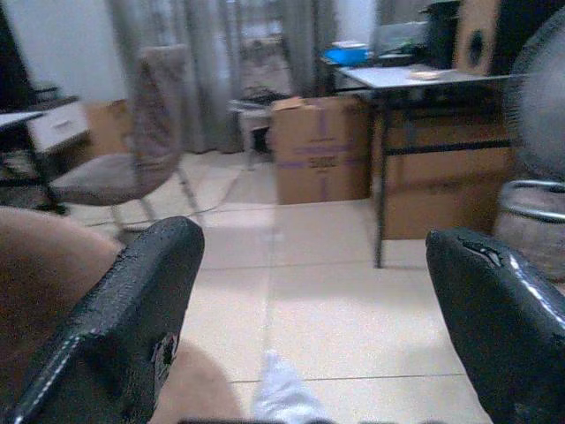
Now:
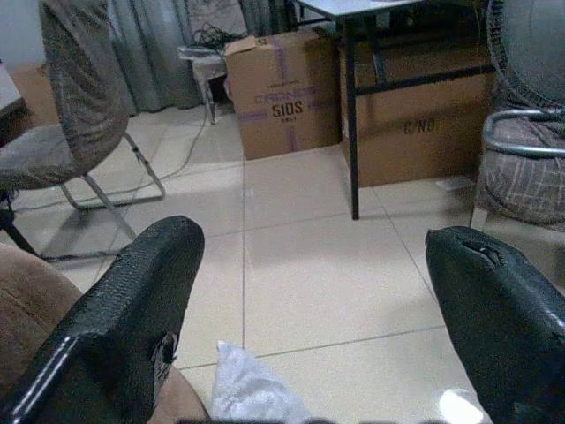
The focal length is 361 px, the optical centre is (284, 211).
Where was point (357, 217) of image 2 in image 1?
[379, 266]
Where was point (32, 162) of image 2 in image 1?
[100, 182]
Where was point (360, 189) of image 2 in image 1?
[384, 241]
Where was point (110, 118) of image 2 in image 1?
[170, 153]
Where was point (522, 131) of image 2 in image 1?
[536, 198]
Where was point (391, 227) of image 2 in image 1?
[412, 278]
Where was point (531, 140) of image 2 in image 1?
[544, 206]
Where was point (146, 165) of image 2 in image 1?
[189, 198]
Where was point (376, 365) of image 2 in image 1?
[389, 403]
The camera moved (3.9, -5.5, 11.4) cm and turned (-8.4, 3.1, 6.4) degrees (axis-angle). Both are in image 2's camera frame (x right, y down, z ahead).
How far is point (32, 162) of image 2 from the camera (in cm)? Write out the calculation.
Match in image 1: (100, 182)
Lens distortion: small
Without the rotation = (100, 182) rotated by (8.4, -3.1, -6.4) degrees = (66, 149)
Disparity in x = 66 − 32 = 34 px
Pixels from centre = 66 − 284 = -218 px
Depth = (focal length × move right − pixels from centre × move ahead) ÷ disparity = (361 × 3.9 − (-218) × 11.4) ÷ 34 = (1407.9 − (-2485.2)) ÷ 34 = 3893.1 ÷ 34 = 114.5 cm
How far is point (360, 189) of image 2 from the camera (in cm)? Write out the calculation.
Match in image 1: (384, 241)
Lens distortion: small
Without the rotation = (384, 241) rotated by (8.4, -3.1, -6.4) degrees = (363, 178)
Disparity in y = 178 − 189 = -11 px
Pixels from centre = 178 − 211 = -33 px
Depth = (focal length × move down − pixels from centre × move ahead) ÷ disparity = (361 × (-5.5) − (-33) × 11.4) ÷ (-11) = (-1985.5 − (-376.2)) ÷ (-11) = -1609.3 ÷ (-11) = 146.3 cm
